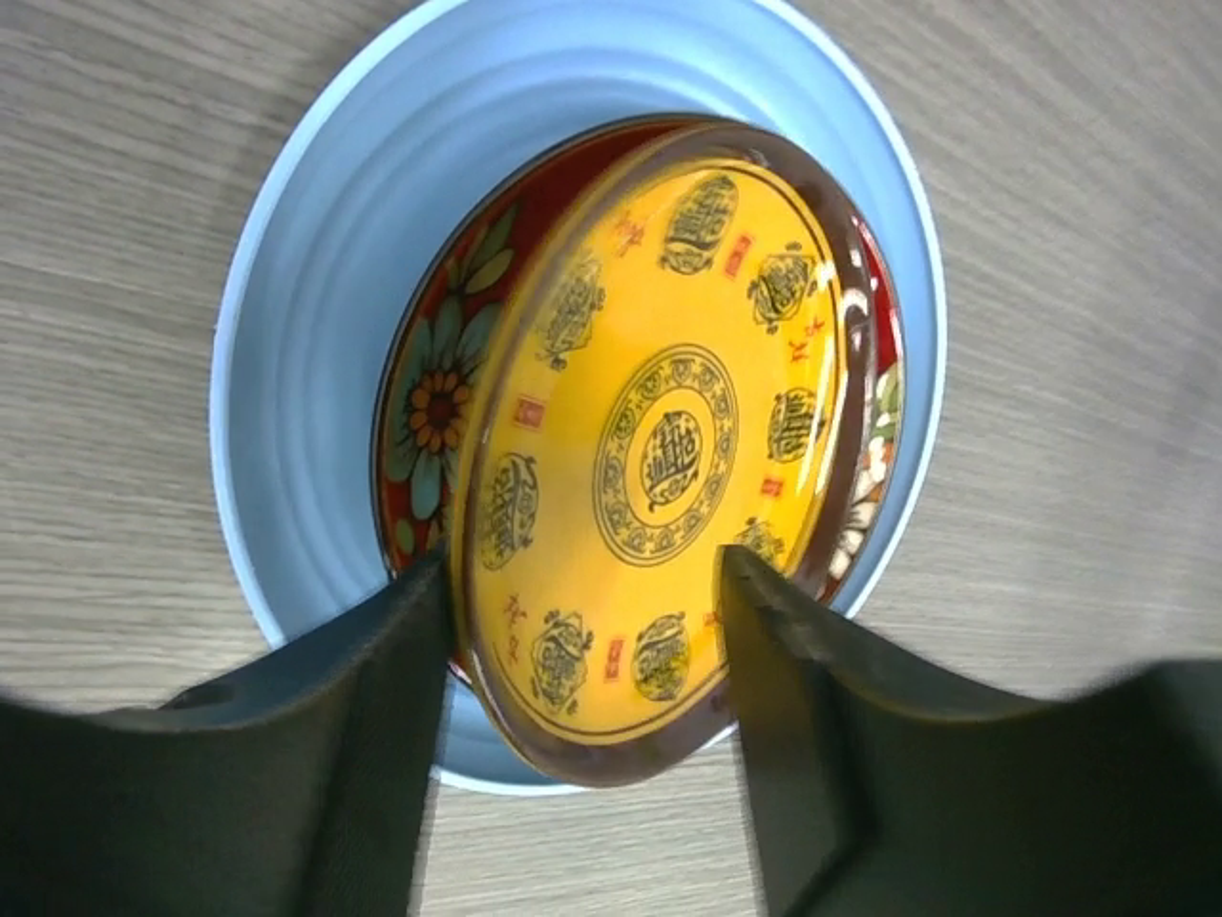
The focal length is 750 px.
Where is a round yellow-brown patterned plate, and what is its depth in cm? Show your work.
Location: (659, 449)
Endpoints: (561, 780), (758, 131)
Span in the image = sqrt((758 - 561)**2 + (780 - 131)**2) = 678 px
Real span ~ 14.5 cm
Depth = focal length * real span / span in the image = 750 * 14.5 / 678 = 16.0 cm
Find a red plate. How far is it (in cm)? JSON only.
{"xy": [422, 411], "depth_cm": 14.2}
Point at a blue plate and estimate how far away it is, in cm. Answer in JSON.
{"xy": [325, 308], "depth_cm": 15.1}
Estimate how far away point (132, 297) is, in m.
0.146
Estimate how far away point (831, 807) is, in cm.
8.0
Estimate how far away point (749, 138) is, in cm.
15.8
